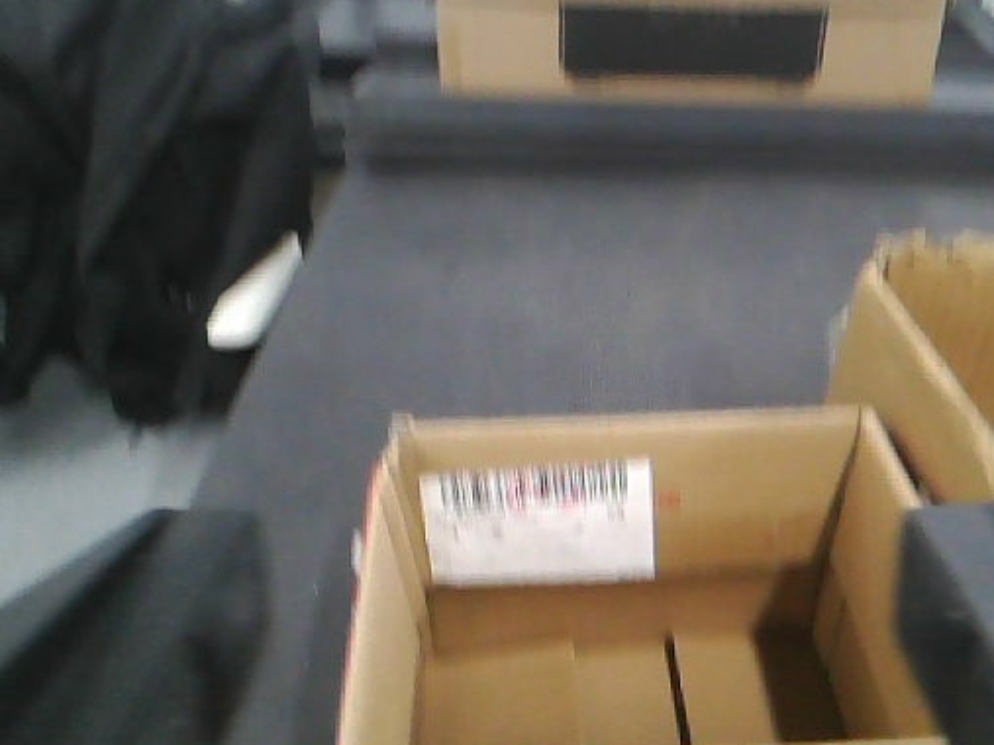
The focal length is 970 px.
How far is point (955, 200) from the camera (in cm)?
88.2
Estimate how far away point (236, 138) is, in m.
1.05
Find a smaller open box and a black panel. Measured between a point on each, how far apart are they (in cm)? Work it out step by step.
Smaller open box: pixel (618, 645), depth ≈ 48.3 cm
Black panel: pixel (693, 44), depth ≈ 88.0 cm
Gap in the image plane ≈ 40.9 cm
Depth gap = 88.0 - 48.3 = 39.7 cm
Total distance = √(gap in the image plane² + depth gap²) = √(40.9² + 39.7²) = 57.0 cm
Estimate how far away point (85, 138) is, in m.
1.07
